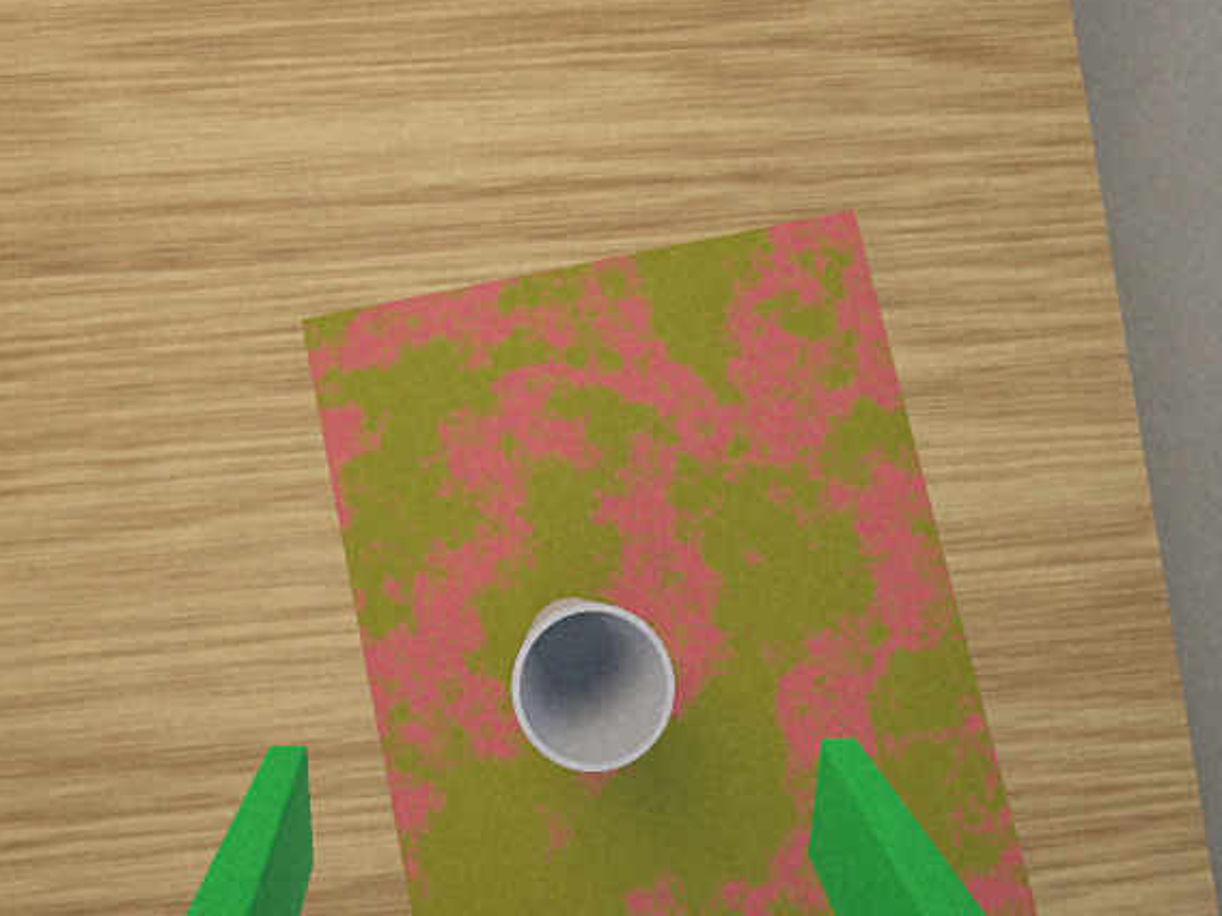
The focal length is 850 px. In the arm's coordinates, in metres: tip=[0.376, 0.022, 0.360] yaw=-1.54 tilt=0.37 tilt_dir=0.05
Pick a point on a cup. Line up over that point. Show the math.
Cup: at (591, 686)
Going straight down, the gripper lands at: (517, 573)
Offset right in the picture ≈ 0.038 m
Offset up in the picture ≈ -0.057 m
Picture right, in the arm's axes = (cos(yaw), sin(yaw)) = (cos(-1.54), sin(-1.54)) = (0.031, -1.000)
Picture up, in the arm's axes = (-sin(yaw), cos(yaw)) = (1.000, 0.031)
Move = offset right × picture right + offset up × picture up = 0.038 × (0.031, -1.000) + (-0.057) × (1.000, 0.031) = (-0.056, -0.040) m
Target = tip + move = (0.376, 0.022) + (-0.056, -0.040) = (0.320, -0.018) m
Length of the move = √((-0.056)² + (-0.040)²) = 0.069 m
Already lined up (within 0.02 m)? 0.069 ≥ 0.02, so no
